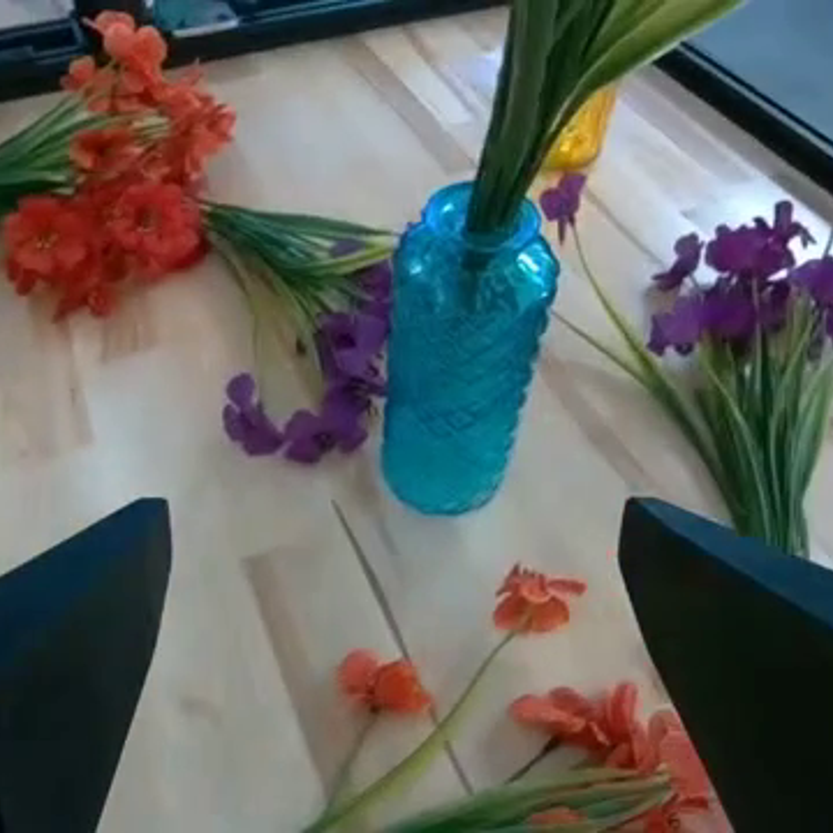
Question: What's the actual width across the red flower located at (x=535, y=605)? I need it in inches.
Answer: 1.0in.

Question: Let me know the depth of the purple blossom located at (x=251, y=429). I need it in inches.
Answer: 13.2in.

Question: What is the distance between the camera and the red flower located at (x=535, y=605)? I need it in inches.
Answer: 10.6in.

